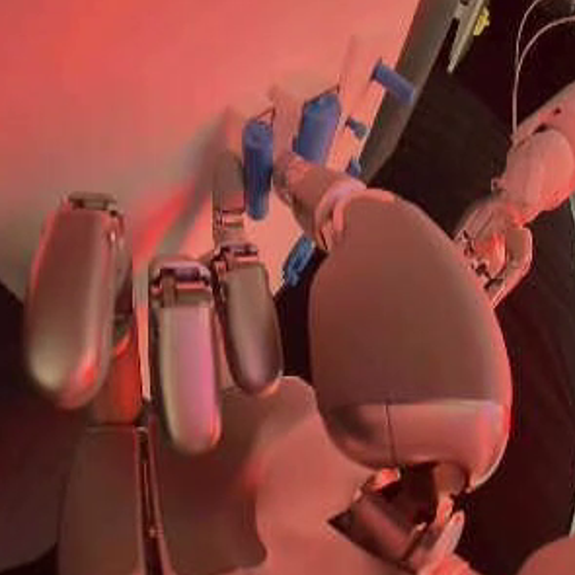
How far away does the surface at (301, 254) sit from the point where this was shot? I need it in mm. 361
What's the camera depth reading for the surface at (396, 59)? I need it in mm. 249
Depth reading at the surface at (472, 221)? I need it in mm. 333
distance camera the surface at (503, 242)
I need it in mm. 291
Nearer to camera: the surface at (277, 63), or the surface at (139, 14)? surface at (139, 14)
What distance separates the surface at (203, 225) from the camera? I need it in mm. 149
